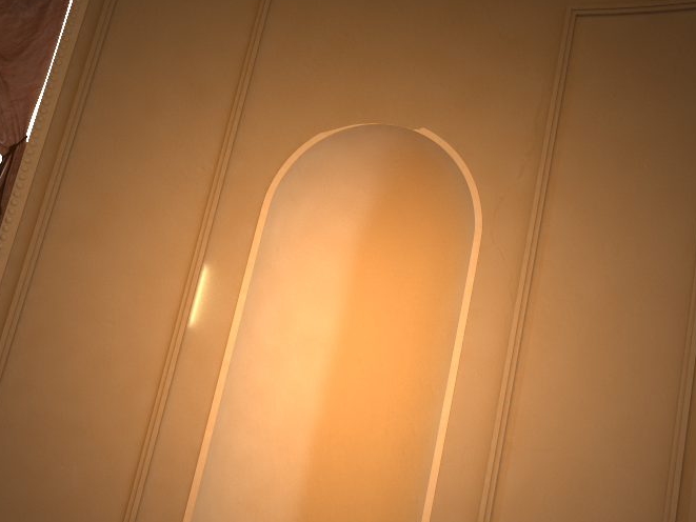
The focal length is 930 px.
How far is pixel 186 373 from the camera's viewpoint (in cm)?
384

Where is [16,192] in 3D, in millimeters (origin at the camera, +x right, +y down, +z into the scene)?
(-1372, -283, 3897)

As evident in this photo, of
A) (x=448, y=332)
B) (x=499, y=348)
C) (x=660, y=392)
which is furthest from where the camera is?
(x=448, y=332)

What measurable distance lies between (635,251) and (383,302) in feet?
3.95

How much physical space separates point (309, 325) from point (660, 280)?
1.57 m

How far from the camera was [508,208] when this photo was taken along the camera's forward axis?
396 cm

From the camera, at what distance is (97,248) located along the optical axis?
3.94 metres

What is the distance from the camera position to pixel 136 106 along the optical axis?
4.16 metres

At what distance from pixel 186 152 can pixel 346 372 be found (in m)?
1.22

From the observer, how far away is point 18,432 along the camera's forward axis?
3.65 metres

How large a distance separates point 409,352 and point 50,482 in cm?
165

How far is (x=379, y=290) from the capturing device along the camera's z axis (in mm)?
4417

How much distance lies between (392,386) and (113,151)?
5.26 feet

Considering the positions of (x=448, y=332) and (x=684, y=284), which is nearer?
(x=684, y=284)

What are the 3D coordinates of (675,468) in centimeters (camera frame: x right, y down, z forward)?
(117, 74, 329)

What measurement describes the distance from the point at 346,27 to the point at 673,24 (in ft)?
4.64

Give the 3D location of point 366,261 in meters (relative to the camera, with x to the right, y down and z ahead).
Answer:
(0.09, 0.00, 4.47)

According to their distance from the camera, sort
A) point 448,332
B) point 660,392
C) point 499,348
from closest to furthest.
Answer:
point 660,392, point 499,348, point 448,332

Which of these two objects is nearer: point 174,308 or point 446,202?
point 174,308

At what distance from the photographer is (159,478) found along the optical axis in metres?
3.69

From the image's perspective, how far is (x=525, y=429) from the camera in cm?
358

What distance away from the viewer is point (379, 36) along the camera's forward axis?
4.37 metres
